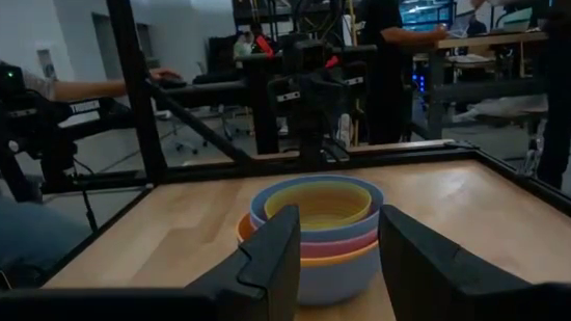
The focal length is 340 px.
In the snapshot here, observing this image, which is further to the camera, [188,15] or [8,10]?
[188,15]

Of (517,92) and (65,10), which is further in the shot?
(65,10)

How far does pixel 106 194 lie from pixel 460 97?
2186 mm

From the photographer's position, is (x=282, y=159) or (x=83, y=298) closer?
(x=83, y=298)

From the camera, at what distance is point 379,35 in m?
1.804

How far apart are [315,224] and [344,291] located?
10.5cm

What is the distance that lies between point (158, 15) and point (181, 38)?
1.248 feet

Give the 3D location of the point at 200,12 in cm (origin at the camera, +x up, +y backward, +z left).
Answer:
(189.8, -437.5, 108.4)

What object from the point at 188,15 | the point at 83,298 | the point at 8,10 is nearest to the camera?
the point at 83,298

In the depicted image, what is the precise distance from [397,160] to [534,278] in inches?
16.96

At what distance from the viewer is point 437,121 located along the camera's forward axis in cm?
225.8

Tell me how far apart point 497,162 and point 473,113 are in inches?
75.24

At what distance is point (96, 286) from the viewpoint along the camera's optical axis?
42.1cm

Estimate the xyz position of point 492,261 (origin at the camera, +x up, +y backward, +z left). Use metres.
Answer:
(-0.118, -0.381, -0.243)

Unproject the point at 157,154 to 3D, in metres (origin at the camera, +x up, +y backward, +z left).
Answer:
(0.014, -0.778, 0.290)

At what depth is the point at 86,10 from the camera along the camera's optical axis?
13.090ft

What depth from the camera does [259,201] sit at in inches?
16.06

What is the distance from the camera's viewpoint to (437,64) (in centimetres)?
215.9

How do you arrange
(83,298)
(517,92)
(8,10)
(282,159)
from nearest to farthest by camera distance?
(83,298) < (282,159) < (517,92) < (8,10)

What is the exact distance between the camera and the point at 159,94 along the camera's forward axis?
2.479ft

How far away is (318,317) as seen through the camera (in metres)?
0.331

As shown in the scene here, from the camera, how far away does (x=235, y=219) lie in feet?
1.850

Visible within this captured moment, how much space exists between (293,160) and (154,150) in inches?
12.58
